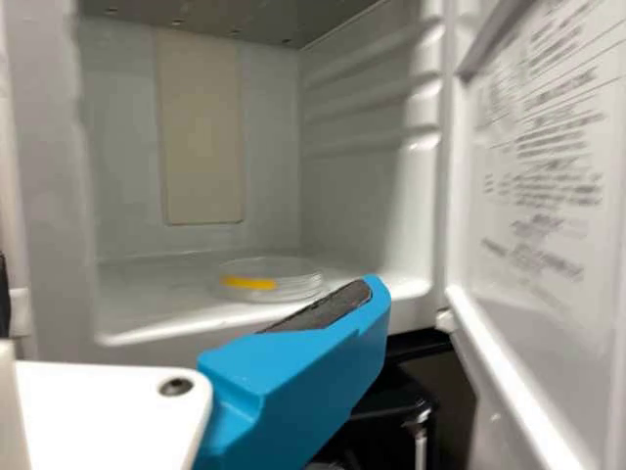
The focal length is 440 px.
In the actual world, the beige panel @ 199,127 is how far from the spot at pixel 209,169? [mm]
Answer:
51
In the actual world, the spot at pixel 168,313 is how far from the spot at pixel 474,34? [mm]
Answer:
305
In the actual world, the spot at pixel 144,190 is how far from the spot at pixel 420,270? [mm]
Answer:
325
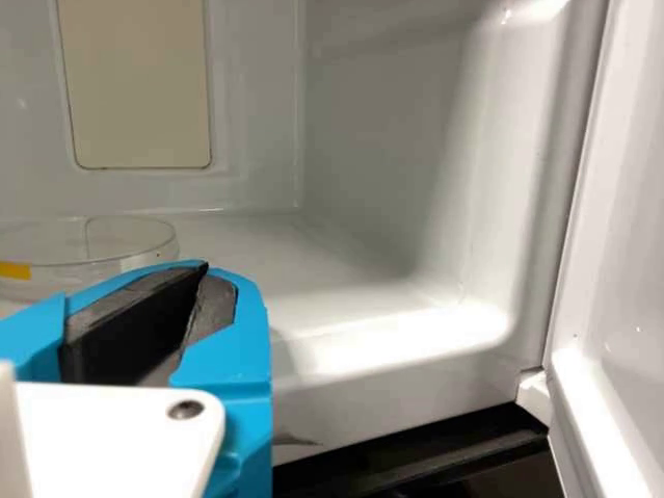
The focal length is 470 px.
In the actual world, the spot at pixel 541,33 is how far from the spot at pixel 519,319? [mm]
Answer:
105
In the actual world, the spot at pixel 599,207 is how far from the spot at pixel 515,74? [mm]
Answer:
57
In the actual world, the spot at pixel 585,199 is how far from the spot at pixel 154,164? [mm]
Answer:
296
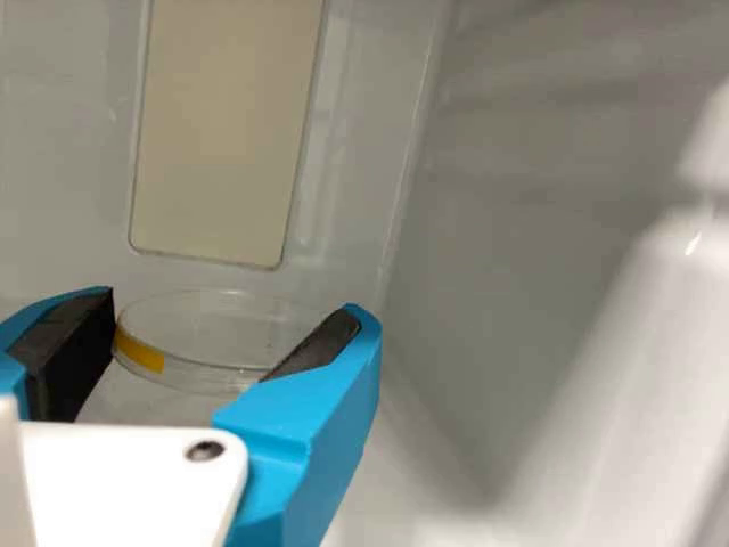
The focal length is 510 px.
In the actual world, the spot at pixel 75,83 is how far from the spot at pixel 555,439? [mm]
Answer:
311
In the actual world, the spot at pixel 461,528 is how far from the spot at pixel 647,333? [mm]
Answer:
104
In the actual world, the spot at pixel 588,64 is how far from the spot at pixel 213,71? [mm]
Answer:
210
